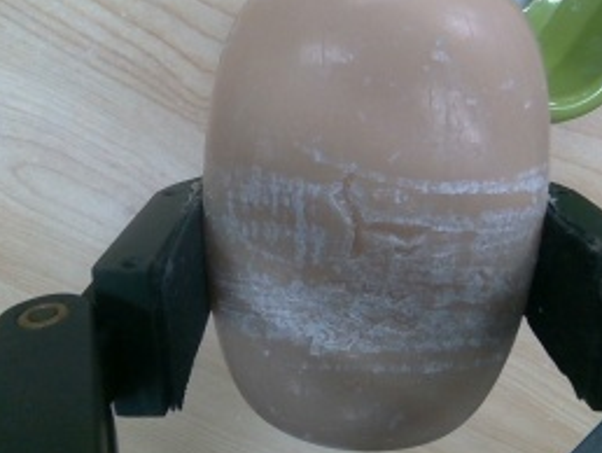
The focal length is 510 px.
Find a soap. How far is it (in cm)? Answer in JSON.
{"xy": [376, 199], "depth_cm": 6.8}
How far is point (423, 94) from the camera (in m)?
0.07
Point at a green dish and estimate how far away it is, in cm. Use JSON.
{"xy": [586, 24], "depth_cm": 14.9}
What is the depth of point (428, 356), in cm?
7.8
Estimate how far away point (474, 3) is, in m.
0.07
